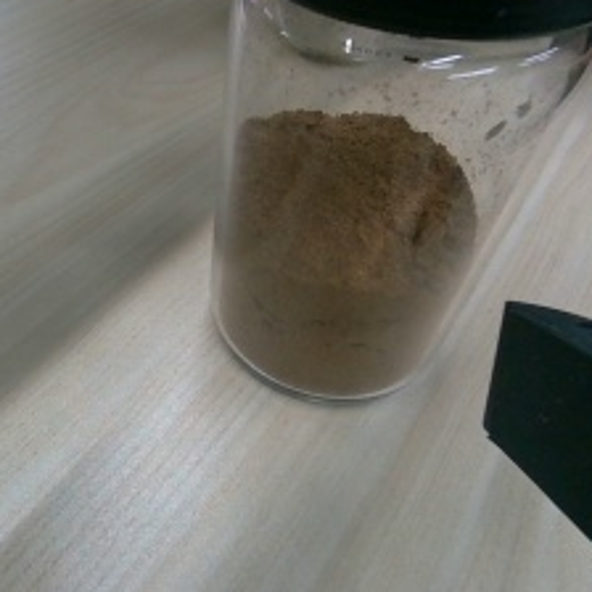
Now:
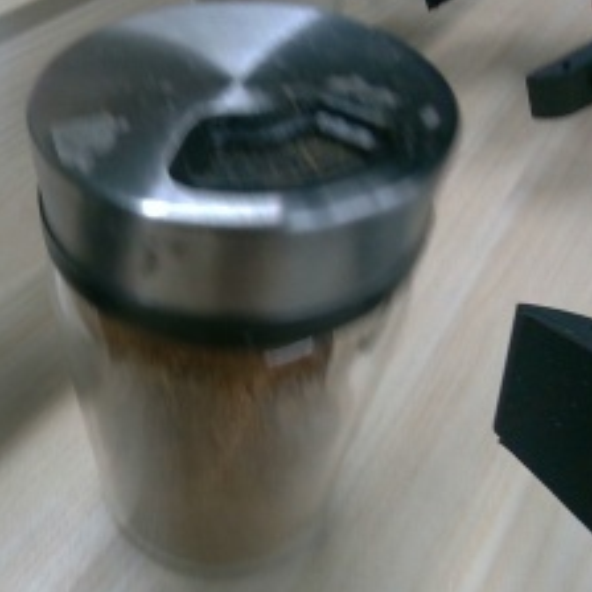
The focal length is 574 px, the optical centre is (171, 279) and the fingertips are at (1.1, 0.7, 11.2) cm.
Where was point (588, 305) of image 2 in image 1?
out of view
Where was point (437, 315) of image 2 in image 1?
[522, 201]
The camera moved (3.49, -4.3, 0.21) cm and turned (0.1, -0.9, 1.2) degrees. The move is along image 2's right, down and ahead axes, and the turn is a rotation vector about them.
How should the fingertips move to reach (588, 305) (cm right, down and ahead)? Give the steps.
Match in image 1: out of view, so can't triangulate
Depth by eye ≈ 20.0 cm
Right of the camera ≈ 14.7 cm
Down from the camera ≈ 0.9 cm
From the fingertips = (right, down, depth) − fingertips = (14.7, 0.9, 20.0) − (1.1, 0.7, 11.2) = (13.6, 0.2, 8.8) cm
Would the fingertips close on that exact spot? no
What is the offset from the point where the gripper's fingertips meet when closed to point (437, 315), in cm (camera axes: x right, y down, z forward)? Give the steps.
Match in image 1: (522, 201)
Lens distortion: small
Corrected for the turn = (522, 201) rotated by (-0.1, 0.9, -1.2) degrees = (533, 194)
Parallax in y = 194 − 315 = -121 px
Pixels from centre = 194 − 279 = -85 px
Depth = (focal length × move down − pixels from centre × move ahead) / parallax = (574 × (-4.3) − (-85) × 0.21) / (-121) = (-2468.2 − (-17.85)) / (-121) = -2450.35 / (-121) = 20.3 cm
Right of the camera = (x − centre x) × depth / focal length = (437 − 171) × 20.3 / 574 = 9.4 cm
Down from the camera = (y − centre y) × depth / focal length = (315 − 279) × 20.3 / 574 = 1.3 cm
From the fingertips = (right, down, depth) − fingertips = (9.4, 1.3, 20.3) − (1.1, 0.7, 11.2) = (8.3, 0.6, 9.1) cm
Would the fingertips close on that exact spot? no
